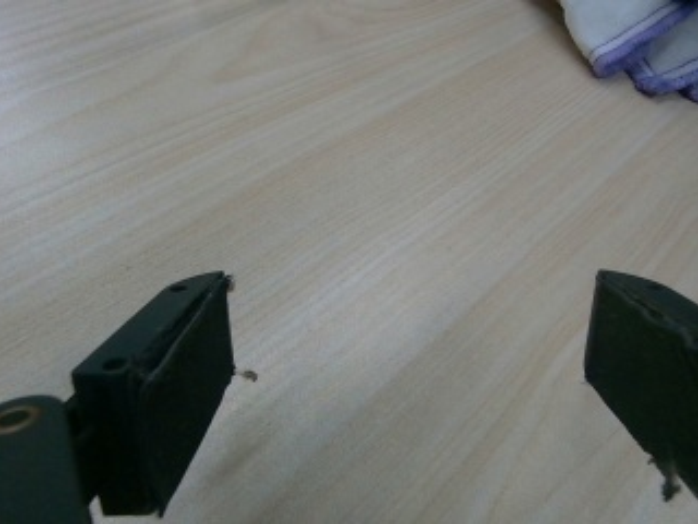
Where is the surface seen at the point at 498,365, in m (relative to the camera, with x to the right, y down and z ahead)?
(0.044, 0.030, 0.137)

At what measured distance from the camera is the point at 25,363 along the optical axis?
12.3cm

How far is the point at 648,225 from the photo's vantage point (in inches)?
6.95

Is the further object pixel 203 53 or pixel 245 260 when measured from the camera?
pixel 203 53

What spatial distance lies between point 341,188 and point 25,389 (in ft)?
0.351

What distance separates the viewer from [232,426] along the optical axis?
0.392 feet

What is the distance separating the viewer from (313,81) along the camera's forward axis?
198mm

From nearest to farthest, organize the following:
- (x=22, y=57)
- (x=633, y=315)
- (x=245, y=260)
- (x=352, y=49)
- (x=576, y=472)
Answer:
(x=633, y=315) → (x=576, y=472) → (x=245, y=260) → (x=22, y=57) → (x=352, y=49)

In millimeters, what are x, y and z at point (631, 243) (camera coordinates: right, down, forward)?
(105, -7, 170)

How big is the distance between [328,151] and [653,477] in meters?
0.145

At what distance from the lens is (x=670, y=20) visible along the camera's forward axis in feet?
0.686

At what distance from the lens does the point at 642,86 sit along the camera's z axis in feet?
0.735

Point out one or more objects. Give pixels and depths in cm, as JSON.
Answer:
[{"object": "cloth", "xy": [692, 42], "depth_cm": 22.0}]

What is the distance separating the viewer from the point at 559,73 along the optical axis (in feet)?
0.742

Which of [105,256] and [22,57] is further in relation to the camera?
[22,57]

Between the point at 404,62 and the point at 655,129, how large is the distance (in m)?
0.120

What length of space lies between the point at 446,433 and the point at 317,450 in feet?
0.112

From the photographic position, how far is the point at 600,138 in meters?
0.202
